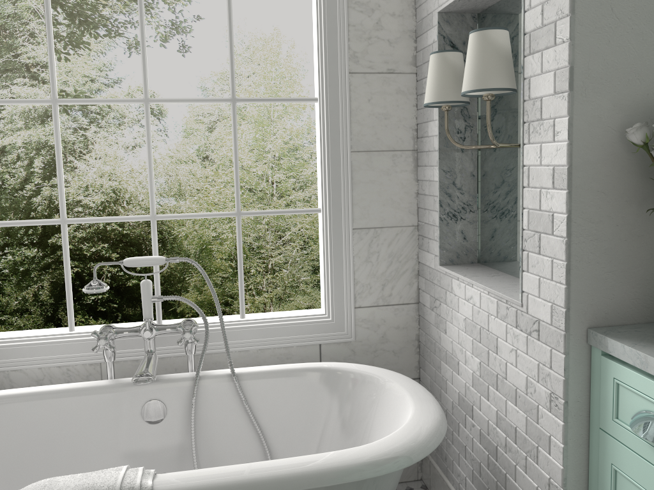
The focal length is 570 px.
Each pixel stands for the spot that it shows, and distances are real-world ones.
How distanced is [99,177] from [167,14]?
226cm

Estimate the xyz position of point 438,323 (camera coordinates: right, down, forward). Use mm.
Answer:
(503, 460, 2554)

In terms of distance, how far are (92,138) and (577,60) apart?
268 inches

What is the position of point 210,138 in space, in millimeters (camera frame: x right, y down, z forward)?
(-1544, -1101, 7494)

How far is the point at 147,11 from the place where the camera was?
7206mm

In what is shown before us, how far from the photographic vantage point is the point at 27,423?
2.22 metres

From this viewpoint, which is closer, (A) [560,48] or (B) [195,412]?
(A) [560,48]

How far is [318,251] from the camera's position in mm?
7906

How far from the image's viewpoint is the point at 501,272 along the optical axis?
231 cm

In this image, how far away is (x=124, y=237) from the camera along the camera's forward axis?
741cm

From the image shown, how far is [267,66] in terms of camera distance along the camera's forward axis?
297 inches

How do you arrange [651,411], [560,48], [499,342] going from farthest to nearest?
[499,342] → [560,48] → [651,411]

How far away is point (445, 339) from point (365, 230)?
2.06 ft

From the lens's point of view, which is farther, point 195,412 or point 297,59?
point 297,59

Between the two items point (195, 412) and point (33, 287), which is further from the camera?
point (33, 287)

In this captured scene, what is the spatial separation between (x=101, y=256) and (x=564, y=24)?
693 cm

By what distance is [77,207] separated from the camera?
7272mm

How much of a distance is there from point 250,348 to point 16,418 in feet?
3.22

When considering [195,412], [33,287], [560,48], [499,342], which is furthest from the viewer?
[33,287]

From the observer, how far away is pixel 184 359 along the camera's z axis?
261cm

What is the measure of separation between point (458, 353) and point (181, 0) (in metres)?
6.44

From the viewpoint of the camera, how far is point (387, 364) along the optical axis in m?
2.80

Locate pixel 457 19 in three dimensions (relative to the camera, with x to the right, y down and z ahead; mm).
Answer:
(556, -860, 2410)
